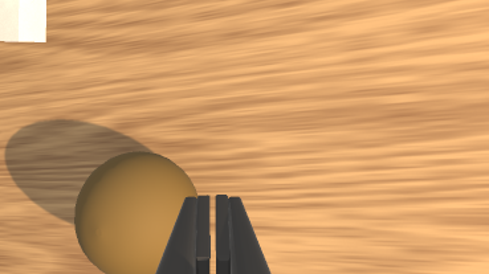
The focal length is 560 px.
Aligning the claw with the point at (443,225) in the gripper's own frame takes 109 millimeters to the right and 96 millimeters down.
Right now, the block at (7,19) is 278 millimeters from the gripper tips.
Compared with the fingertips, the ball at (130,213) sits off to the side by 39 millimeters to the left.
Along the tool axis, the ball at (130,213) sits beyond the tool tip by 128 millimeters.
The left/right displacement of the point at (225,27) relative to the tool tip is 8 millimeters to the right.
